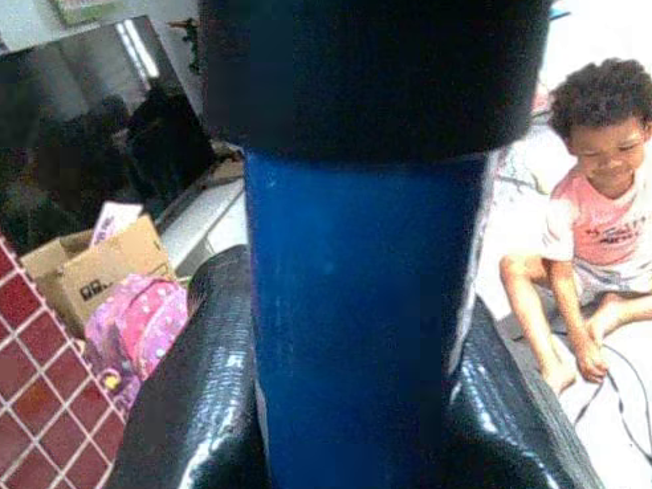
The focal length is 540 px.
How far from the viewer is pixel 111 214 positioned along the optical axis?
1.093 metres

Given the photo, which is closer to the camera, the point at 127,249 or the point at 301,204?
the point at 301,204

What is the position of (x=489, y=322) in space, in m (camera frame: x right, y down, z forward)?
(0.021, 0.010, 0.072)

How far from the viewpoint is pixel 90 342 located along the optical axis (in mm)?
815

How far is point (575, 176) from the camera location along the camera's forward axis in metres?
1.076

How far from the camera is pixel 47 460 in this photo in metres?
0.536

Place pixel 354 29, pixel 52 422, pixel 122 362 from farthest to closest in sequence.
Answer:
pixel 122 362, pixel 52 422, pixel 354 29

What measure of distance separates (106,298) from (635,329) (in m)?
1.009

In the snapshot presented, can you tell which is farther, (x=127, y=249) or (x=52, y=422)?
(x=127, y=249)

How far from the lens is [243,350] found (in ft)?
0.201

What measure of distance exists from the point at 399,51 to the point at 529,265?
1151 mm

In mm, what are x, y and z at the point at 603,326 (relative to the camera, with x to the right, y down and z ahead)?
(560, 166, 1122)

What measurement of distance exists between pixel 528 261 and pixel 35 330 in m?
0.919

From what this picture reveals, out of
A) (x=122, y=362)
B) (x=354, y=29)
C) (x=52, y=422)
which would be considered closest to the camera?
(x=354, y=29)

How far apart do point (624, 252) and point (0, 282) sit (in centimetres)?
109.4

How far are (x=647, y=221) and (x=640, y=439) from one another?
41.7 cm

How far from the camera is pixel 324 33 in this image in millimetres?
42

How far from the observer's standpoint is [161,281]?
3.013 feet

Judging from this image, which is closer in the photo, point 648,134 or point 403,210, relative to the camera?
point 403,210

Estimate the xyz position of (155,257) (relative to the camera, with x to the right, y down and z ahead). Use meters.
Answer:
(-0.332, 0.025, 1.025)

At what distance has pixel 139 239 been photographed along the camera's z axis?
39.48 inches

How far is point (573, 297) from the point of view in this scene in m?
1.070

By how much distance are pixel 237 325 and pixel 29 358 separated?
57.5 cm
